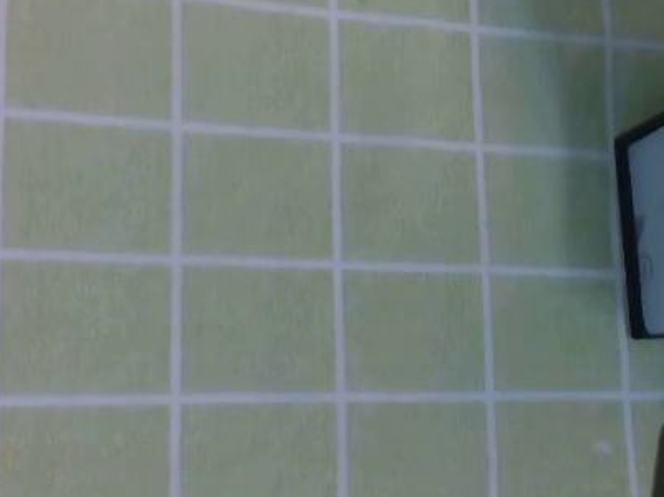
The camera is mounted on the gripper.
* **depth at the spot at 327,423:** 0.298 m
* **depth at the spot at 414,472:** 0.302 m
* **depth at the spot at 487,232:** 0.325 m
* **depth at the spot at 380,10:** 0.333 m
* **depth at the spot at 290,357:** 0.299 m
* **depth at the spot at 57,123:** 0.297 m
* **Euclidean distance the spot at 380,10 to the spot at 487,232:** 0.081 m
